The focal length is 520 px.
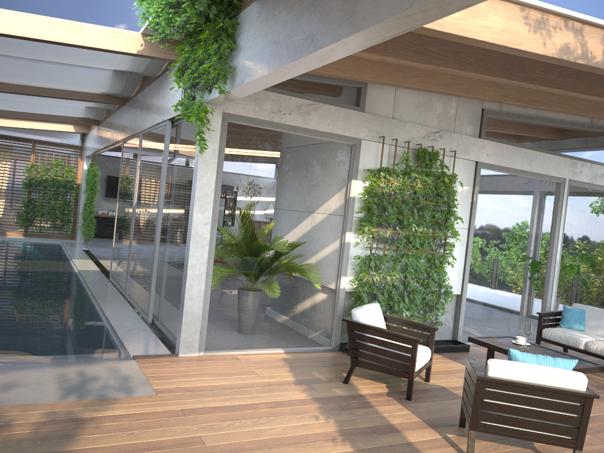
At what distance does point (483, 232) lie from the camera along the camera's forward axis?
763 cm

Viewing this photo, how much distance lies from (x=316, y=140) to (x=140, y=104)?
3.94m

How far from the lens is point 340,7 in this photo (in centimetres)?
315

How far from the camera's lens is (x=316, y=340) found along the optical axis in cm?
643

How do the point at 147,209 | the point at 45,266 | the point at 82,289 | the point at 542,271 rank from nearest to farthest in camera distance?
1. the point at 147,209
2. the point at 542,271
3. the point at 82,289
4. the point at 45,266

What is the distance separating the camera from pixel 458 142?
720cm

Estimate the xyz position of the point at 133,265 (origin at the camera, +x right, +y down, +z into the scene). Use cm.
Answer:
(-265, 61, 823)

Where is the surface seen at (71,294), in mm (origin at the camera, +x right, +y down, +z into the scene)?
(-3824, 1131, 8683)

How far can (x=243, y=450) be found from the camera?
359cm

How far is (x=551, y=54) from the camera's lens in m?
4.67

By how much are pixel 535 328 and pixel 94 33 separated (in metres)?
7.60

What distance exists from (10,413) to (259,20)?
140 inches

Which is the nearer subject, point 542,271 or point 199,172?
point 199,172

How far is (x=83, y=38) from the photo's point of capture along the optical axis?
20.0 feet

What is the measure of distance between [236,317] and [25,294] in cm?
435

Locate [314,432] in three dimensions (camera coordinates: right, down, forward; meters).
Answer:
(0.10, 1.58, 4.02)

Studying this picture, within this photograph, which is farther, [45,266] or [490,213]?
[45,266]

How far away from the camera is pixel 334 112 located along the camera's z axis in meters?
6.25

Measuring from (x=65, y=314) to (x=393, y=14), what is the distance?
639cm

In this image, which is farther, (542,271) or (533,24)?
(542,271)

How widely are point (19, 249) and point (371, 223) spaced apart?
36.8 feet

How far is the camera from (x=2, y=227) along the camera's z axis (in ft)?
62.6

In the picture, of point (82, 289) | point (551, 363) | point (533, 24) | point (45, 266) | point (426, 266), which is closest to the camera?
point (551, 363)
